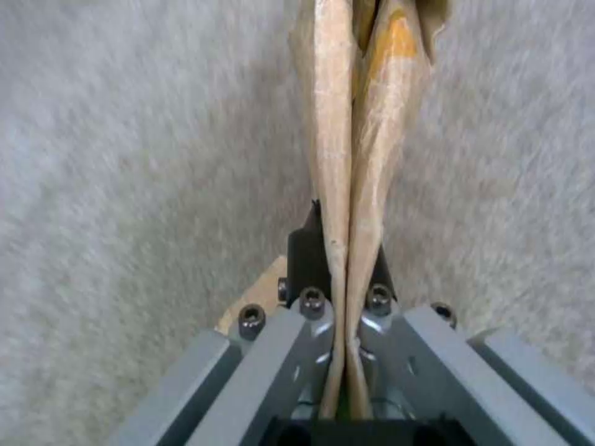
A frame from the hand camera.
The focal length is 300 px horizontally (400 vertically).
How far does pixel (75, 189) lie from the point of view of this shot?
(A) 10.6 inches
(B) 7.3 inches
(B) 7.3 inches
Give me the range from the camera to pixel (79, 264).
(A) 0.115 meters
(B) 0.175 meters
(B) 0.175 meters
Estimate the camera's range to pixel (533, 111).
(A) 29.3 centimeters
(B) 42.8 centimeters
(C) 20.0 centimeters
(C) 20.0 centimeters
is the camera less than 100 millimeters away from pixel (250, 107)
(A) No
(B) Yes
(A) No
